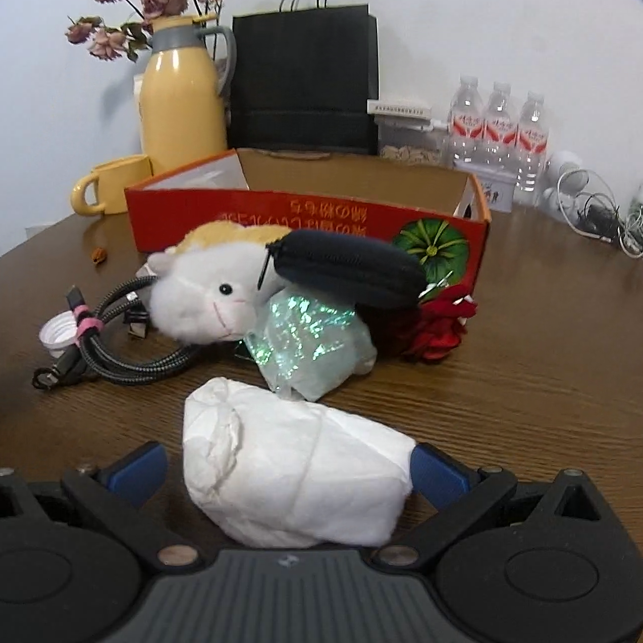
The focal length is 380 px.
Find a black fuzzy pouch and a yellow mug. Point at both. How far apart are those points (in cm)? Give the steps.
Black fuzzy pouch: pixel (358, 269), depth ≈ 15.1 cm
Yellow mug: pixel (108, 177), depth ≈ 46.4 cm
Offset across the image ≈ 37.5 cm
Depth offset = 46.4 - 15.1 = 31.3 cm
Total distance = √(offset across the image² + depth offset²) = √(37.5² + 31.3²) = 48.8 cm
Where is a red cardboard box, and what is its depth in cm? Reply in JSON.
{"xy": [391, 207], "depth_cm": 24.1}
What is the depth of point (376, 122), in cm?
50.5
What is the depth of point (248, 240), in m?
0.22
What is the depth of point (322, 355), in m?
0.17
